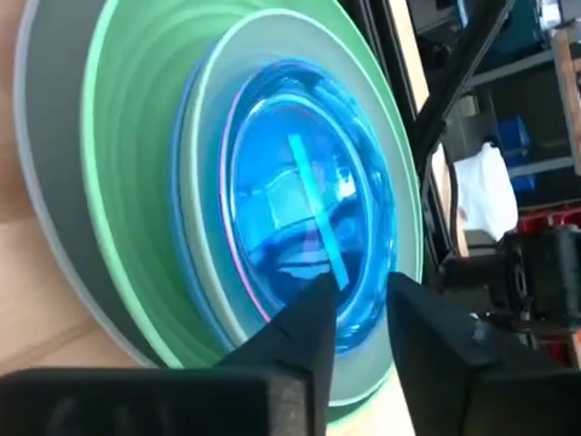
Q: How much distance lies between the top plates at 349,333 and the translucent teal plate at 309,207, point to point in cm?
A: 7.1
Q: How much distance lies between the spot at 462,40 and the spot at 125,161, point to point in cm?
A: 27.5
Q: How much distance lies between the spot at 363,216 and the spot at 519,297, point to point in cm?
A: 18.3
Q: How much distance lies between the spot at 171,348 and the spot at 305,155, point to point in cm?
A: 12.7
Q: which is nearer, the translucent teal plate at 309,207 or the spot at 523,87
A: translucent teal plate at 309,207
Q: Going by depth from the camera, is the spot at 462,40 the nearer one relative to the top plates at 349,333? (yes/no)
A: No
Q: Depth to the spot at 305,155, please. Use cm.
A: 21.9
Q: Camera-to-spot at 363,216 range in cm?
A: 24.6
